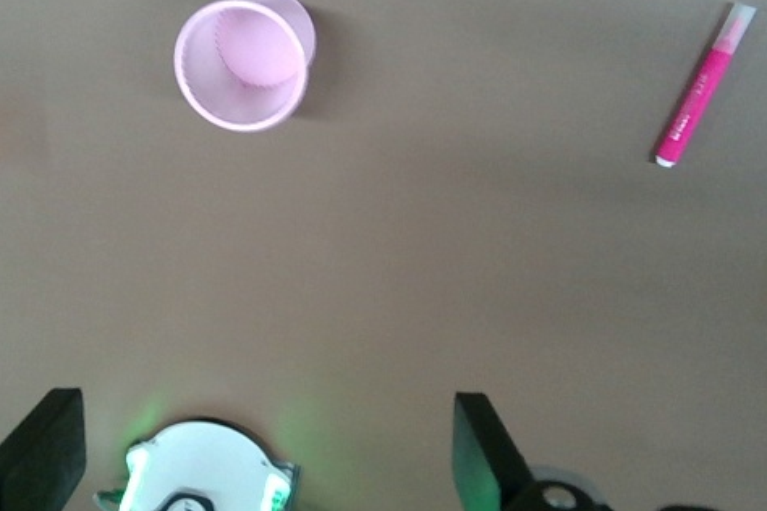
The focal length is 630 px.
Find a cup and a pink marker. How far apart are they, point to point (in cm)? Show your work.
Cup: at (245, 49), depth ~ 51.1 cm
Pink marker: at (712, 70), depth ~ 47.8 cm
Offset across the image ~ 36.3 cm
Depth offset = 51.1 - 47.8 = 3.3 cm
Straight-line distance = sqrt(offset across the image**2 + depth offset**2) = sqrt(36.3**2 + 3.3**2) = 36.4 cm
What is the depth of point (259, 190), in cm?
57.1
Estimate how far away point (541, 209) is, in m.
0.551
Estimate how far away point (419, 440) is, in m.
0.680
